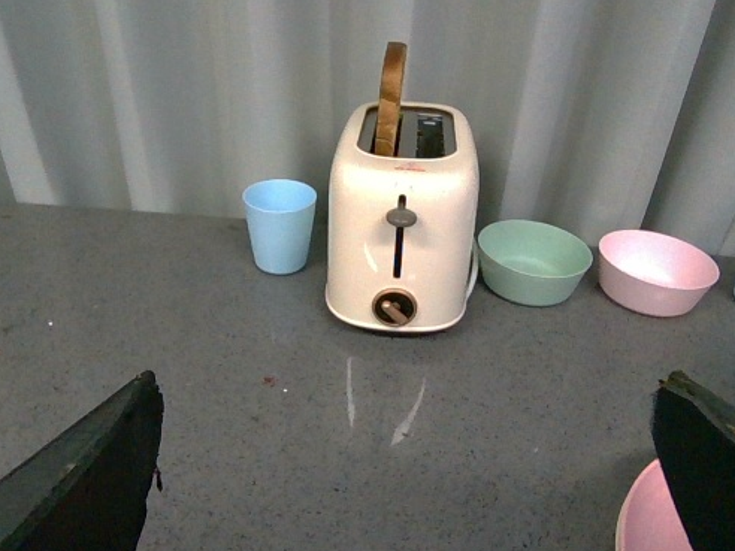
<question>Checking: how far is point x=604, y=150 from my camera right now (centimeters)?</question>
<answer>67.8 cm from the camera.</answer>
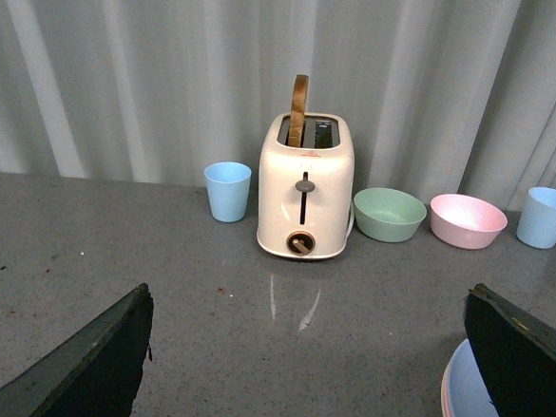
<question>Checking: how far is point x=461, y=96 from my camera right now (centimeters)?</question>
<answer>61.3 cm from the camera.</answer>
